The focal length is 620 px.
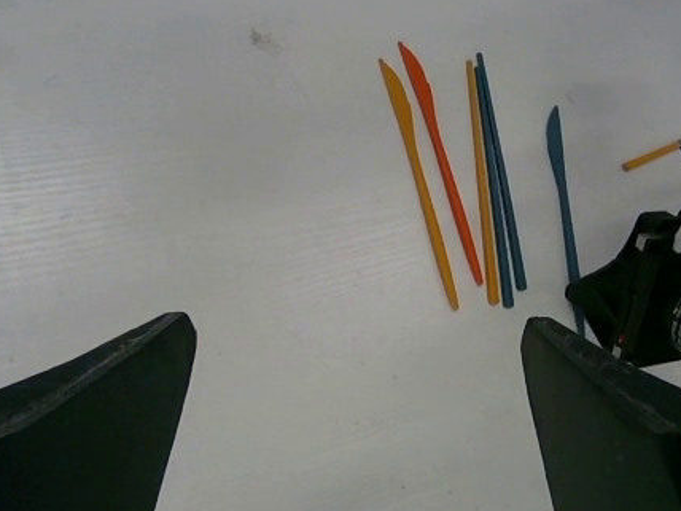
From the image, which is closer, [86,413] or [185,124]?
[86,413]

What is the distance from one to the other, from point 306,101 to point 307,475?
247 millimetres

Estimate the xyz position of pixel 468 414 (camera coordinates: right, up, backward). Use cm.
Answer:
(9.1, -11.2, -43.5)

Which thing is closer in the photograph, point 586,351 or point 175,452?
point 586,351

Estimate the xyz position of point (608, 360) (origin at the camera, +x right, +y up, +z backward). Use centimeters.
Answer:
(4.8, -1.9, -10.7)

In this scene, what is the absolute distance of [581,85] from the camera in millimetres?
509

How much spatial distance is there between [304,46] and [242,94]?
59 mm

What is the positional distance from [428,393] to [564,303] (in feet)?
0.442

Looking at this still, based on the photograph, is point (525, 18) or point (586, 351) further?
point (525, 18)

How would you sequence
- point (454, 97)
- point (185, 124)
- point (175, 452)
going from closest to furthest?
point (175, 452) → point (185, 124) → point (454, 97)

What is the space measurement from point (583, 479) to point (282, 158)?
339mm

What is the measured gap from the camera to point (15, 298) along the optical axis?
0.357 m

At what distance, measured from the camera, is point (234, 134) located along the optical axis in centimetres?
40.9

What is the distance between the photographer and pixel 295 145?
0.421 metres

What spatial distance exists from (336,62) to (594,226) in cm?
24.3

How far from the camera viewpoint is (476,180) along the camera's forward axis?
0.463 meters

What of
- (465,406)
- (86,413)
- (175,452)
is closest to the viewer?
(86,413)

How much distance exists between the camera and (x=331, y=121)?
0.432m

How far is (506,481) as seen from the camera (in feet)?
1.432

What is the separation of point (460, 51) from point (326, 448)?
1.007 ft

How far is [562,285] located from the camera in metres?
0.475

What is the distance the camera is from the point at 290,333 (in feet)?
1.321

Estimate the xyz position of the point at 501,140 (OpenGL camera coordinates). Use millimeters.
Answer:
(125, 89, -475)
